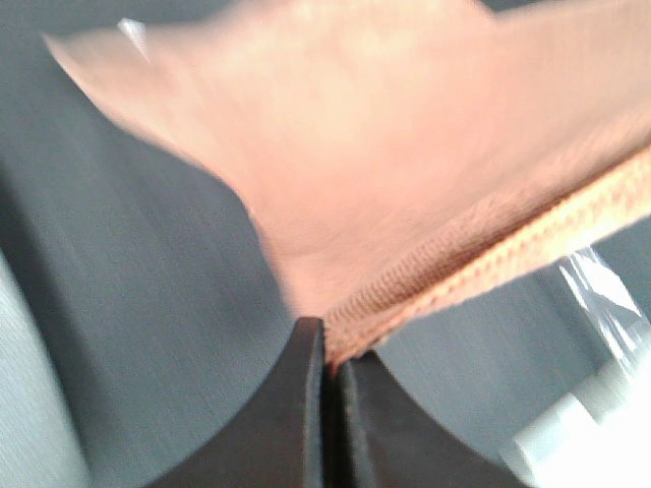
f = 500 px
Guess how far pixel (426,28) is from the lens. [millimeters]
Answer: 482
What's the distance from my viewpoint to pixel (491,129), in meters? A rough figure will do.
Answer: 0.45
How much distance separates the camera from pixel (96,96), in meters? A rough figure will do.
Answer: 0.44
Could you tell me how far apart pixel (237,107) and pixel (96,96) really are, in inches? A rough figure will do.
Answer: 5
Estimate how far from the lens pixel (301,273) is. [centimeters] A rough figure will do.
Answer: 43
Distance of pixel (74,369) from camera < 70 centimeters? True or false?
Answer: true
